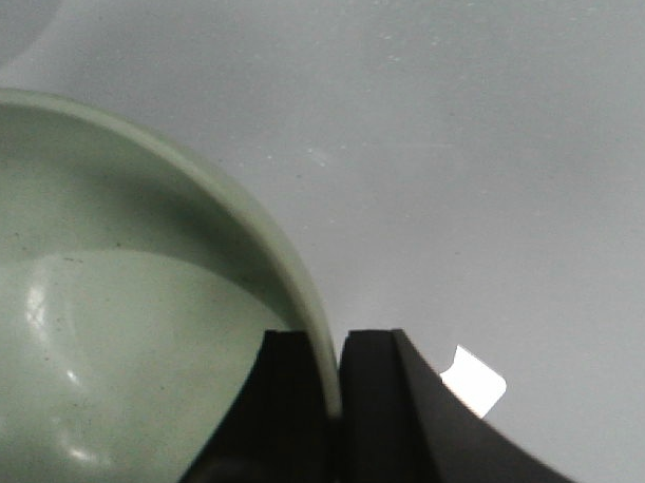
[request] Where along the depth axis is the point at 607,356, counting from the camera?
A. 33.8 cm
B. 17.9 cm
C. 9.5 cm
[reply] B
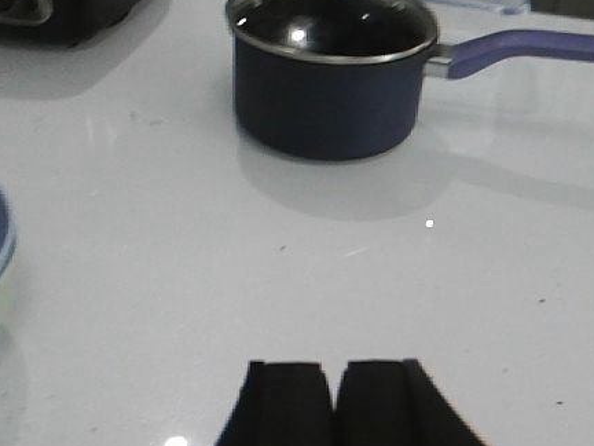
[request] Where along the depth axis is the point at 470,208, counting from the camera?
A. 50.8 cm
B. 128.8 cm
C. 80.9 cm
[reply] A
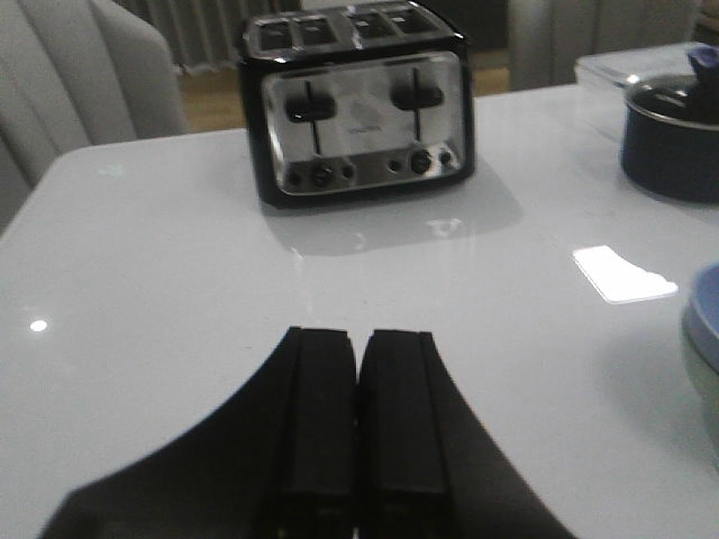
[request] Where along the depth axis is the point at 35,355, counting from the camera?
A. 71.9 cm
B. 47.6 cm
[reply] B
